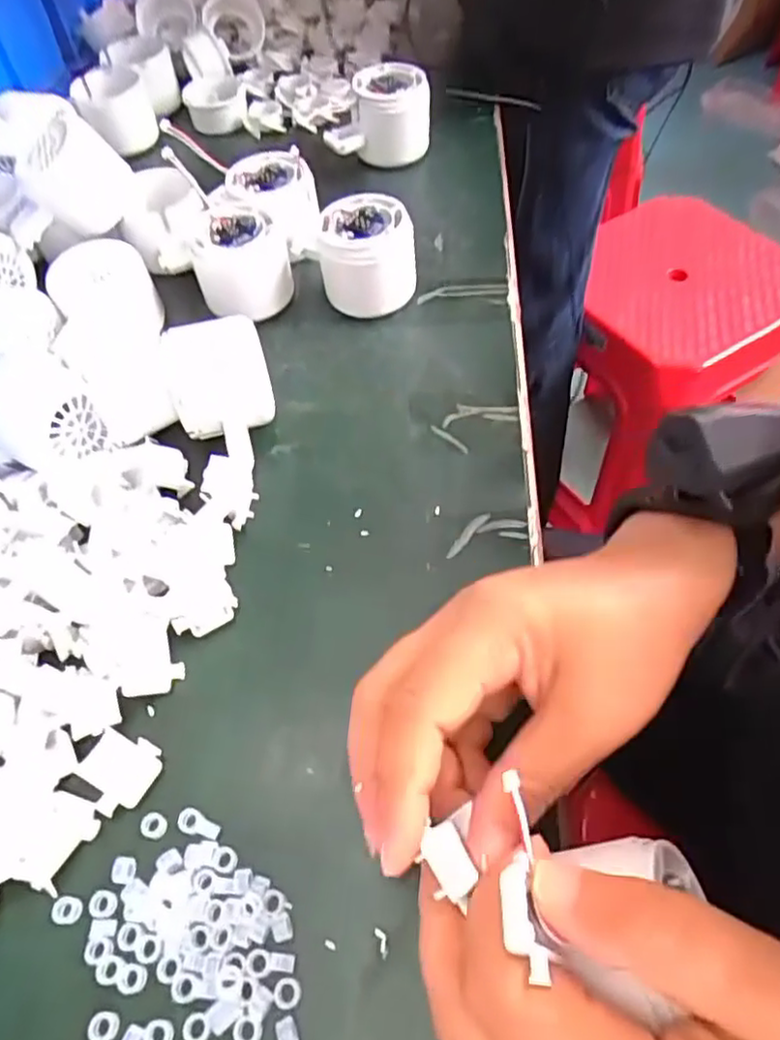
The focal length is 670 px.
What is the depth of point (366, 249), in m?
0.39
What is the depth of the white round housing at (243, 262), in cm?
42.3
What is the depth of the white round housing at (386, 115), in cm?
51.2
